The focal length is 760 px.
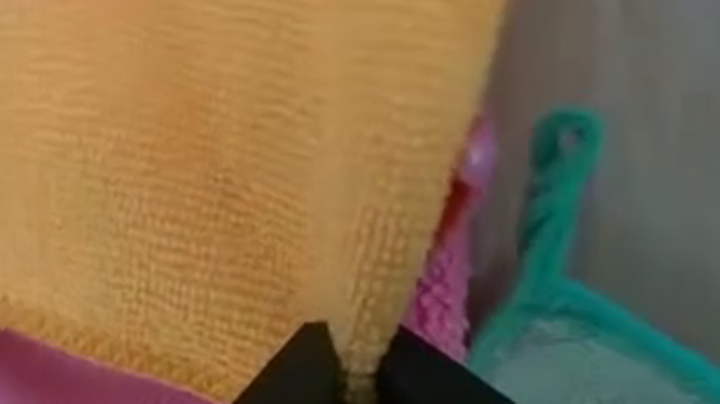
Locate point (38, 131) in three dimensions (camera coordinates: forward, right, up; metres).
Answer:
(0.121, -0.054, 0.012)

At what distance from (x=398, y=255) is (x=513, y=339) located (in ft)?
0.10

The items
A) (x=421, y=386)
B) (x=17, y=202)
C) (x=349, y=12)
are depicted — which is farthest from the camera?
(x=17, y=202)

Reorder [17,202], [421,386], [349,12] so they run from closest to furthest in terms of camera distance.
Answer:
[421,386] → [349,12] → [17,202]

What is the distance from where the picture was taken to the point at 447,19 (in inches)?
3.94

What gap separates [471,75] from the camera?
0.334 feet

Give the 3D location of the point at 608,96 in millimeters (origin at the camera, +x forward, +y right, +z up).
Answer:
(123, 38, 16)

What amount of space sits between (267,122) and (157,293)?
3.3 centimetres

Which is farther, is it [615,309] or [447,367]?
[615,309]

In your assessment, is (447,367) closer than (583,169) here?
Yes

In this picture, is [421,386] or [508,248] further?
[508,248]

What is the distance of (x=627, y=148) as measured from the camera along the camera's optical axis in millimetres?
125

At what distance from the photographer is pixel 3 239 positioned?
0.12m

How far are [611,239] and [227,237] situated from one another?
0.06 metres

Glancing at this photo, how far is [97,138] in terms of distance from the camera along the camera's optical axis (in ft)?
0.39

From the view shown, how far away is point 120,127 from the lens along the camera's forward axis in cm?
11.8

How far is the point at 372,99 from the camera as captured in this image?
0.10 m

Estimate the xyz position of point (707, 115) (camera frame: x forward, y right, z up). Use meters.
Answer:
(0.121, 0.052, 0.013)

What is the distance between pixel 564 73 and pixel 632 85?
0.033 ft

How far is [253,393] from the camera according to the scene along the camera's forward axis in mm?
78

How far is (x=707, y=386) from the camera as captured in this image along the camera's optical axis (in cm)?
11.8
